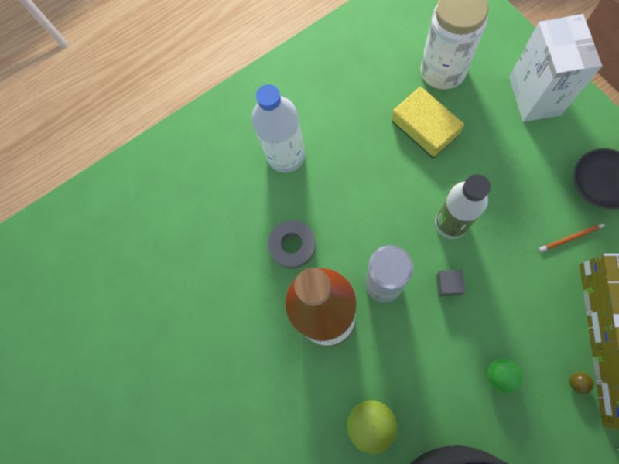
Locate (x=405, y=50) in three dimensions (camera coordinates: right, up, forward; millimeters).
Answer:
(161, 304, 798)

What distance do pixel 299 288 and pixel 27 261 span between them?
0.560 m

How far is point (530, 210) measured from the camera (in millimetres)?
707

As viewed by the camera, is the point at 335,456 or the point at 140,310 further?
the point at 140,310

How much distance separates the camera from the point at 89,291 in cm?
73.0

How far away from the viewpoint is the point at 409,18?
81.5cm

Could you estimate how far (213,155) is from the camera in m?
0.775

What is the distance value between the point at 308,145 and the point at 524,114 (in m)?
0.337

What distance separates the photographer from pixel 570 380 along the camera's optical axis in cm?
62.6

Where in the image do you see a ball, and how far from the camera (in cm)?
(504, 376), 60.9 cm

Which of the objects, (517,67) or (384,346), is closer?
(384,346)

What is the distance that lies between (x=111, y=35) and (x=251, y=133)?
1.182m

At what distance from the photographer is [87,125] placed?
5.146 ft

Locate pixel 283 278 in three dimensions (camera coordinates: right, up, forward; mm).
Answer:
(-39, -69, 711)

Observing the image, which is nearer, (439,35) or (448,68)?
(439,35)

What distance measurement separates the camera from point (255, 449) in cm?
64.9

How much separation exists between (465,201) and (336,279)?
0.207 meters

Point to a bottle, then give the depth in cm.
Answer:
(322, 307), 43.4 cm

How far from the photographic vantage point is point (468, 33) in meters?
0.644
